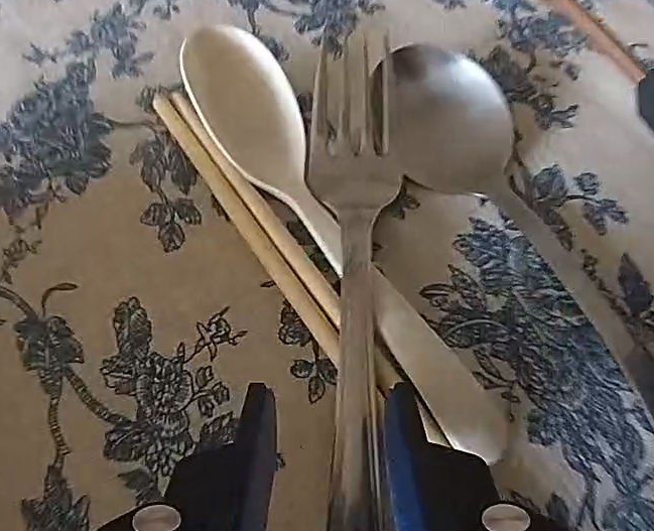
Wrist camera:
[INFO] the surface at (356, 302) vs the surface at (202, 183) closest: surface at (356, 302)
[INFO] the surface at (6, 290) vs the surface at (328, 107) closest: surface at (6, 290)
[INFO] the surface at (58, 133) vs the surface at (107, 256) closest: surface at (107, 256)
